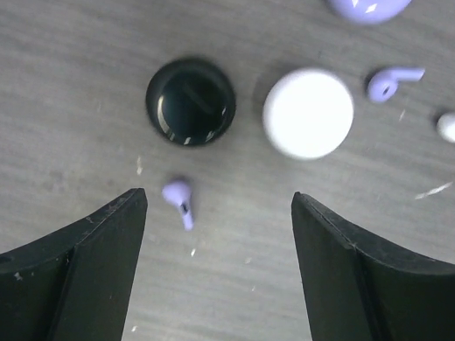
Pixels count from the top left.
The along-axis distance from the fingertips to the white earbud at [454, 127] works out to 58 mm.
The range from the camera to the lilac earbud at [382, 86] is 187 mm.
The left/right gap between the gripper fingers and the white earbud at [454, 127] measures 137 mm to the right.
